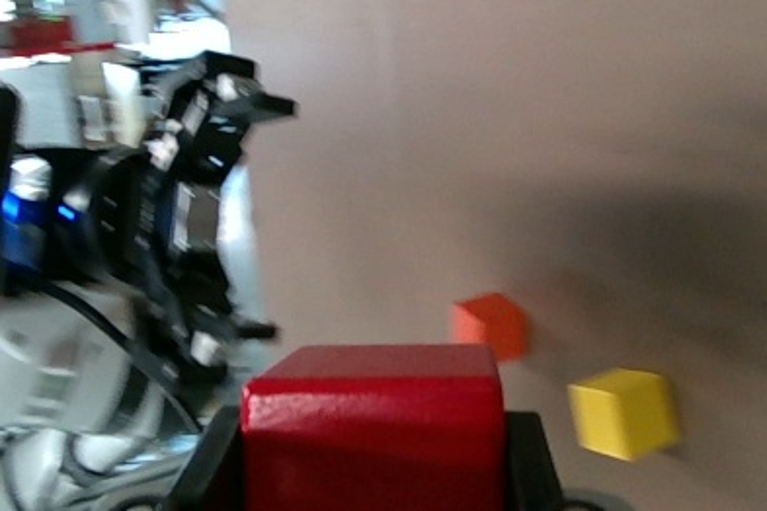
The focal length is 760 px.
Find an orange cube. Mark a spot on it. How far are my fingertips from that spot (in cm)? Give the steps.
Where the fingertips would meet: at (384, 451), depth ≈ 16.4 cm
Orange cube: at (490, 328), depth ≈ 69.5 cm
Ahead = object depth - fingertip depth = 69.5 - 16.4 = 53.1 cm
Right of the fingertips ≈ 6.3 cm
Down from the fingertips ≈ 8.0 cm
Distance = √(ahead² + right² + down²) = √(53.1² + 6.3² + 8.0²) = 54.1 cm
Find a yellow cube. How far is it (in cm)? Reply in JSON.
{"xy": [623, 412], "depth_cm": 54.3}
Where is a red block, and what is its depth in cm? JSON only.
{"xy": [373, 486], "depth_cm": 13.9}
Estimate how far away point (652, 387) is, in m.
0.555
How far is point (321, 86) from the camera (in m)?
1.101
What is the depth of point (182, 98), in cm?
37.6
